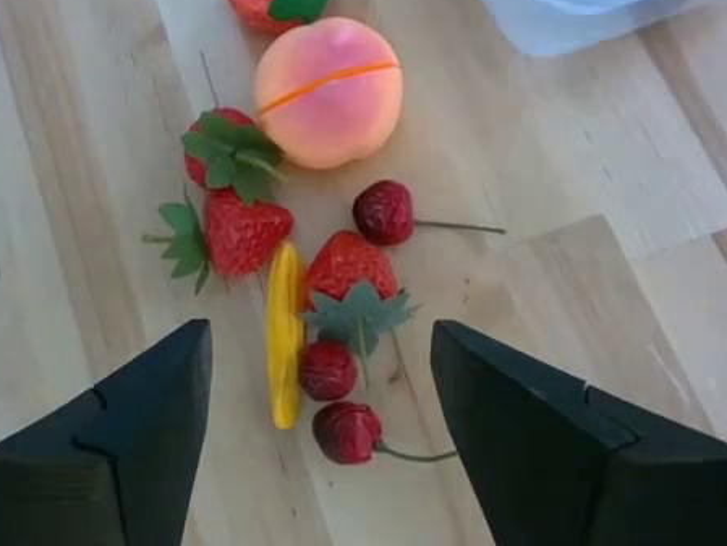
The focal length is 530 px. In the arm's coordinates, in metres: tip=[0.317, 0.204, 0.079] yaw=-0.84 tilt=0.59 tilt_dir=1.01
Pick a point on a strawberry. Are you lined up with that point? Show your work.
Strawberry: at (243, 232)
Going straight down, the gripper lands at: (356, 351)
Offset right in the image ≈ -0.036 m
Offset up in the image ≈ 0.041 m
Image right, in the arm's axes = (cos(yaw), sin(yaw)) = (cos(-0.84), sin(-0.84)) = (0.667, -0.745)
Image up, in the arm's axes = (-sin(yaw), cos(yaw)) = (0.745, 0.667)
Move = offset right * image right + offset up * image up = -0.036 * (0.667, -0.745) + 0.041 * (0.745, 0.667) = (0.007, 0.054) m
New position = tip + move = (0.317, 0.204) + (0.007, 0.054) = (0.324, 0.258) m
Length of the move = sqrt(0.007^2 + 0.054^2) = 0.054 m
Lined up (within 0.02 m)? 0.054 >= 0.02, so no
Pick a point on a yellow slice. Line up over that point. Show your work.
Yellow slice: at (285, 329)
Going straight down, the gripper lands at: (356, 351)
Offset right in the image ≈ -0.025 m
Offset up in the image ≈ 0.009 m
Image right, in the arm's axes = (cos(yaw), sin(yaw)) = (cos(-0.84), sin(-0.84)) = (0.667, -0.745)
Image up, in the arm's axes = (-sin(yaw), cos(yaw)) = (0.745, 0.667)
Move = offset right * image right + offset up * image up = -0.025 * (0.667, -0.745) + 0.009 * (0.745, 0.667) = (-0.010, 0.025) m
New position = tip + move = (0.317, 0.204) + (-0.010, 0.025) = (0.307, 0.229) m
Length of the move = sqrt((-0.010)^2 + 0.025^2) = 0.027 m
Lined up to begin with (within 0.02 m)? 0.027 >= 0.02, so no
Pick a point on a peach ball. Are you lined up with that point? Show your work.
Peach ball: at (329, 75)
Going straight down, the gripper lands at: (356, 351)
Offset right in the image ≈ -0.005 m
Offset up in the image ≈ 0.088 m
Image right, in the arm's axes = (cos(yaw), sin(yaw)) = (cos(-0.84), sin(-0.84)) = (0.667, -0.745)
Image up, in the arm's axes = (-sin(yaw), cos(yaw)) = (0.745, 0.667)
Move = offset right * image right + offset up * image up = -0.005 * (0.667, -0.745) + 0.088 * (0.745, 0.667) = (0.062, 0.062) m
New position = tip + move = (0.317, 0.204) + (0.062, 0.062) = (0.379, 0.266) m
Length of the move = sqrt(0.062^2 + 0.062^2) = 0.088 m
Lined up (within 0.02 m)? 0.088 >= 0.02, so no
